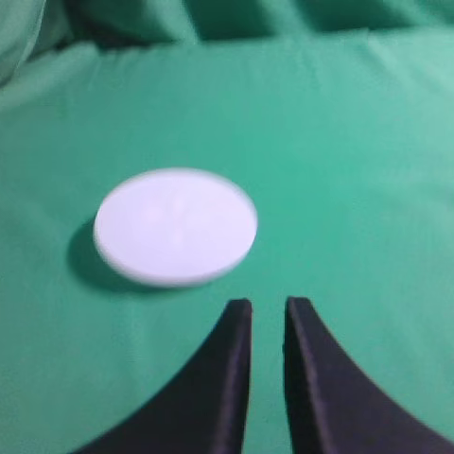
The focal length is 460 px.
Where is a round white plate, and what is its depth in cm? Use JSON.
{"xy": [172, 227], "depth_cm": 34.0}
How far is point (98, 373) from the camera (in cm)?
25.7
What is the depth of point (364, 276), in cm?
30.7
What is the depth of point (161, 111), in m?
0.504
